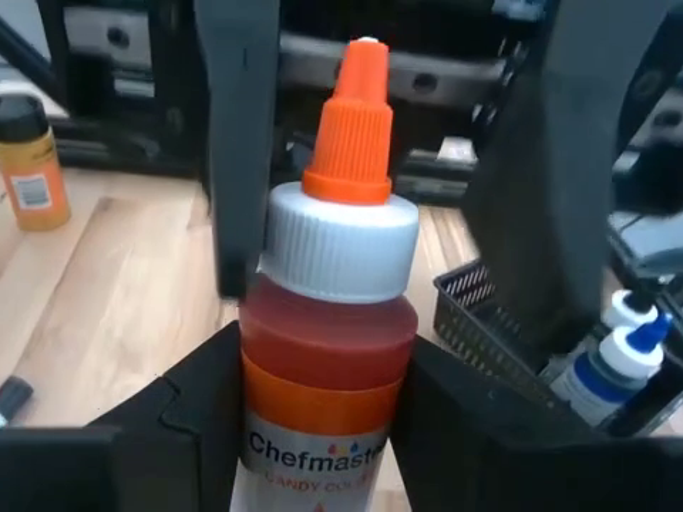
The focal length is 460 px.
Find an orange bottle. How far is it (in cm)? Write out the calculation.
Position in the image: (20, 137)
Endpoints: (9, 94), (43, 229)
Size in pixels = sqrt((43 - 9)**2 + (229 - 94)**2) = 139 px
Physical size ~ 11.4 cm
Depth = focal length * physical size / size in pixels = 460 * 11.4 / 139 = 37.7 cm
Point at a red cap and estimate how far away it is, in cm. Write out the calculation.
Position in the image: (346, 178)
Endpoints: (346, 202), (350, 43)
Size in pixels = sqrt((350 - 346)**2 + (202 - 43)**2) = 159 px
Physical size ~ 2.7 cm
Depth = focal length * physical size / size in pixels = 460 * 2.7 / 159 = 7.8 cm
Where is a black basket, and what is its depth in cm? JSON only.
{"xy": [475, 327], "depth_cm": 32.9}
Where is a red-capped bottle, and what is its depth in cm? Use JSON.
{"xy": [327, 313], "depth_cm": 7.7}
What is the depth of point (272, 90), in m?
0.080
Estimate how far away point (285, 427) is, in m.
0.080
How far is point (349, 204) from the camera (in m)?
0.076
